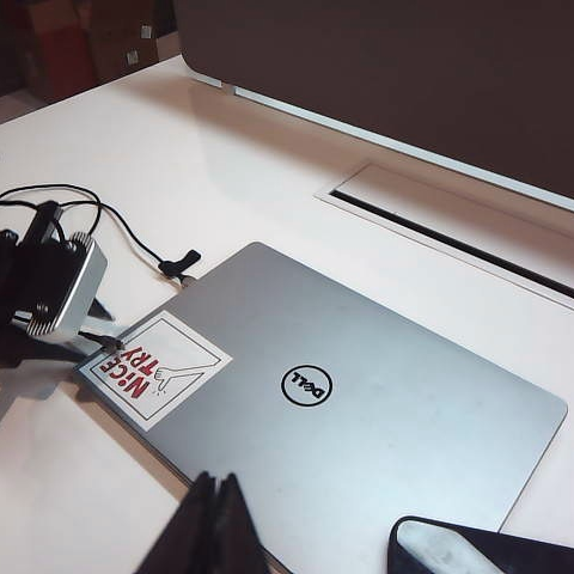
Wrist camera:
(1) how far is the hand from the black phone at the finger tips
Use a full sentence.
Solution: The gap from the gripper tips to the black phone is around 11.2 inches.
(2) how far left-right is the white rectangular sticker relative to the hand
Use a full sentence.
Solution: The horizontal offset in the image from the tool tip to the white rectangular sticker is 3.4 inches left.
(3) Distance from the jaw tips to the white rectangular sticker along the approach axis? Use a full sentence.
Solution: Ignoring sideways offset, the white rectangular sticker is ahead of the fingertips along the gripper's pointing direction by 11.4 inches.
